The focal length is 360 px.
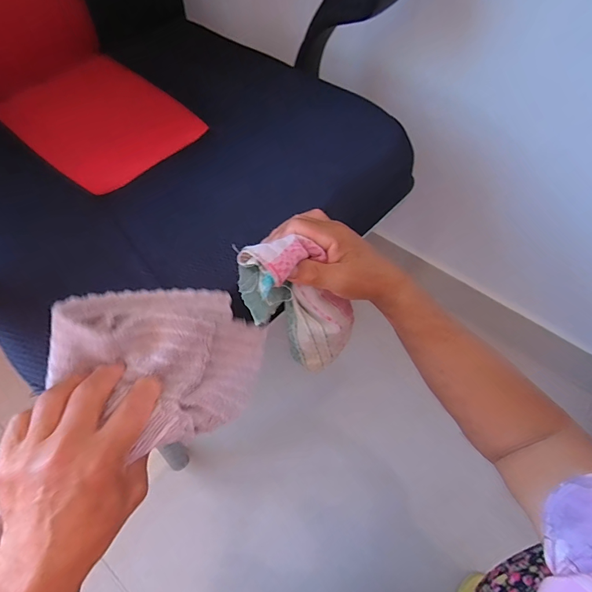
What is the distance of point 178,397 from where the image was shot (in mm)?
270

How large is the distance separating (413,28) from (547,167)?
285mm

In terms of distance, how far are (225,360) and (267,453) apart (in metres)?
0.46

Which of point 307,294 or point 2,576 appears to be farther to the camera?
point 307,294

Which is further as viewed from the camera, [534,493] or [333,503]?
[333,503]

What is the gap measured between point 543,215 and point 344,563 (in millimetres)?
619

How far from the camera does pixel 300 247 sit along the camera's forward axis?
0.31 m

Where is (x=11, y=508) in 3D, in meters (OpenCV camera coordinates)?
(-0.172, 0.129, 0.220)

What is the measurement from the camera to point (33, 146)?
1.488 ft

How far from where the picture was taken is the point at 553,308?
2.045 ft

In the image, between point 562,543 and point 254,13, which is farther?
point 254,13

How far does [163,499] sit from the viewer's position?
2.071 feet

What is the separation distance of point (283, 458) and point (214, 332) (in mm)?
494

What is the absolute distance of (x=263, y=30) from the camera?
2.236 ft

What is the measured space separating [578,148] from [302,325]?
12.00 inches

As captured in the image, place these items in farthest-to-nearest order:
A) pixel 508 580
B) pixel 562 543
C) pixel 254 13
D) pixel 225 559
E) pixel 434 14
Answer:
pixel 254 13 > pixel 225 559 > pixel 434 14 > pixel 508 580 > pixel 562 543

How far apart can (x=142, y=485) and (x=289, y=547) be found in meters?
0.48

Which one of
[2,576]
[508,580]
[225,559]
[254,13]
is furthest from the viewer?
[254,13]

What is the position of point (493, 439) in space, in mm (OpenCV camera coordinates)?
(186, 135, 342)

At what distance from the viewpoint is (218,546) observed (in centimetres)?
60.6

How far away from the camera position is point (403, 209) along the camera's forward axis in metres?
0.74

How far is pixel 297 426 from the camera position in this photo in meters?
0.75

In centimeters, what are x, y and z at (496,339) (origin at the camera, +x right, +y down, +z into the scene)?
(42.5, 9.2, 77.2)
